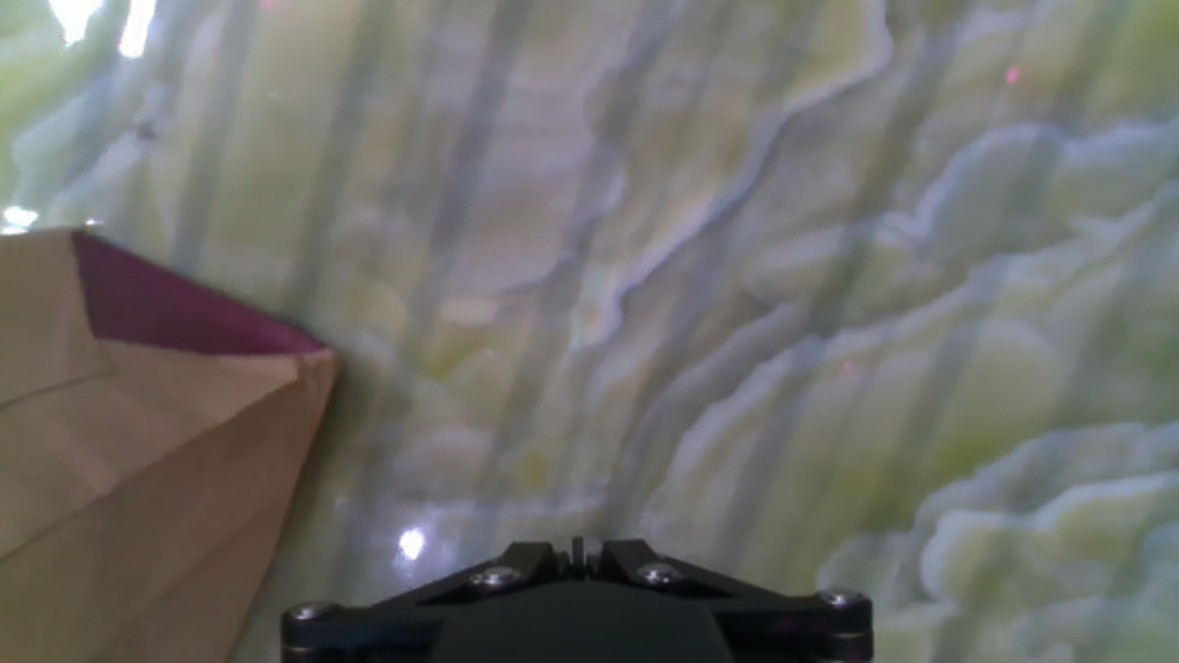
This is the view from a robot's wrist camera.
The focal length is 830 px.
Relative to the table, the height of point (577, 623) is 0.160 meters.
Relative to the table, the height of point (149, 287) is 0.025 meters.
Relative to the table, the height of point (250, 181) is 0.000 meters.
